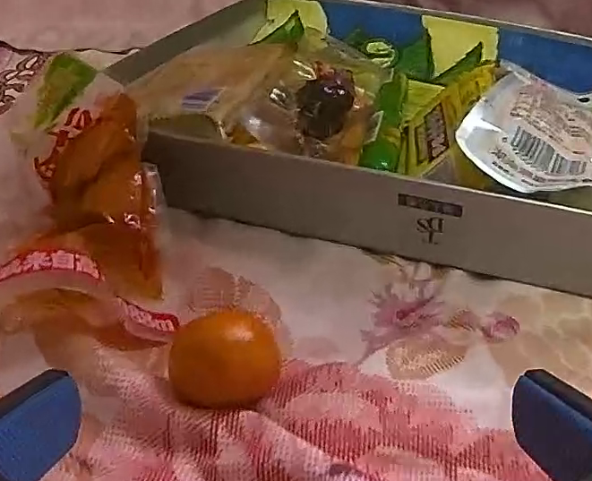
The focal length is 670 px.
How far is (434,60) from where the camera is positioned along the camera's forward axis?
0.425 meters

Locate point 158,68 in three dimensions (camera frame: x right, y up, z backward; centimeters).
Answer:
(-7.7, 9.6, -36.0)

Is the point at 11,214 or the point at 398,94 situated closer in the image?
the point at 11,214

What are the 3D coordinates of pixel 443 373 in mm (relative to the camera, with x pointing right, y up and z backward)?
(46, -42, -202)

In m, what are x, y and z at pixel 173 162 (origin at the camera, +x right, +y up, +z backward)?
(-0.049, 0.031, -0.265)

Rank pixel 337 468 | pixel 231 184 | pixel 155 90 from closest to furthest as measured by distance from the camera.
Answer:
1. pixel 337 468
2. pixel 231 184
3. pixel 155 90

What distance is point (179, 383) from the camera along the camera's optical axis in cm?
19.1

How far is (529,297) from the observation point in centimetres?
22.7

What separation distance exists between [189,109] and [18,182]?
9.1 cm

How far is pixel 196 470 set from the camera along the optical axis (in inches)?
6.93

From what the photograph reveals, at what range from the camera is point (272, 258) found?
249 millimetres

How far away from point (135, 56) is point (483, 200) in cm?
21.8

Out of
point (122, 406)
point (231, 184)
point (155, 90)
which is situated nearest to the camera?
point (122, 406)

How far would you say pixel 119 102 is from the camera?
259mm

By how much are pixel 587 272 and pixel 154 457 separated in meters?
0.155

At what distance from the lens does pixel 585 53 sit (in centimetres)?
39.9

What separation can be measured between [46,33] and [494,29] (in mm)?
323

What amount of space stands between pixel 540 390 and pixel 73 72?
0.669 ft

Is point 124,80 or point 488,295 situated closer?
point 488,295

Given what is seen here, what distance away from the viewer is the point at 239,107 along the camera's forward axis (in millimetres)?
290

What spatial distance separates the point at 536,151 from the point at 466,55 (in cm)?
21.8

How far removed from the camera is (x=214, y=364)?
188mm

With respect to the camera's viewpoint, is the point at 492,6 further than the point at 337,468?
Yes
